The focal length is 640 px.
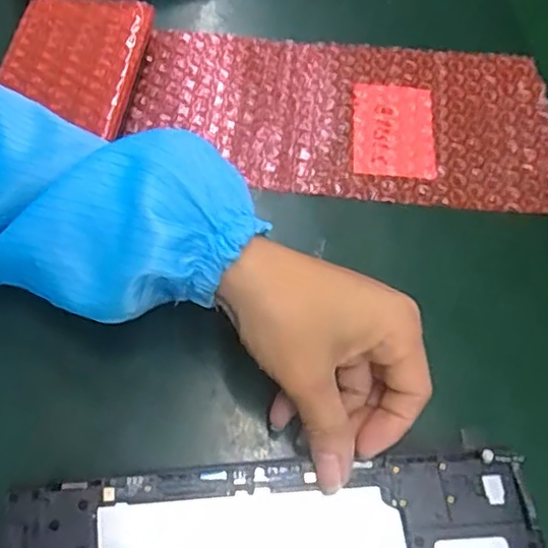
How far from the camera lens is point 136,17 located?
1.345ft

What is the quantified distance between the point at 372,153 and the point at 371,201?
1.31 inches

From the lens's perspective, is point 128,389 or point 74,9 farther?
point 74,9

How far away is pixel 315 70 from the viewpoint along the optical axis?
16.96 inches

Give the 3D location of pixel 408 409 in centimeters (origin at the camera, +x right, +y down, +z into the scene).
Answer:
(5.9, 6.1, 30.3)

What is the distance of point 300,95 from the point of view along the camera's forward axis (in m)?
0.423

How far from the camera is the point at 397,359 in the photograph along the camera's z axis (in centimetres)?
29.7

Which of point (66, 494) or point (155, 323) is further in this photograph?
point (155, 323)

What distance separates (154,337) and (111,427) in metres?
0.054

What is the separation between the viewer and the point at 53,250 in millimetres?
292

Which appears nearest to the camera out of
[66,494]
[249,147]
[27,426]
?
[66,494]

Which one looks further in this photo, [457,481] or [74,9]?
[74,9]

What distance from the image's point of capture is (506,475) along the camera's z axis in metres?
0.312

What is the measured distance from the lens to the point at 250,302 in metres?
0.287

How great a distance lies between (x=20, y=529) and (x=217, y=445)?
103 millimetres

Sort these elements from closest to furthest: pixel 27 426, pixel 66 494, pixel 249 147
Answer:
pixel 66 494 < pixel 27 426 < pixel 249 147

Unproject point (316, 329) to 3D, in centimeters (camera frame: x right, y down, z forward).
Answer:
(1.7, 2.4, 28.3)

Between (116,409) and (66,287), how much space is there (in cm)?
7.9

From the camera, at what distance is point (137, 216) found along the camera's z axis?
275 mm

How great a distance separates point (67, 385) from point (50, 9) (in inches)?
10.21

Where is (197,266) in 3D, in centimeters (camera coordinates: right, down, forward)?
(-3.5, -0.3, 28.4)

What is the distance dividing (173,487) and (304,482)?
6.1 cm

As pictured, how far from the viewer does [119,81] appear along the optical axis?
0.385 meters
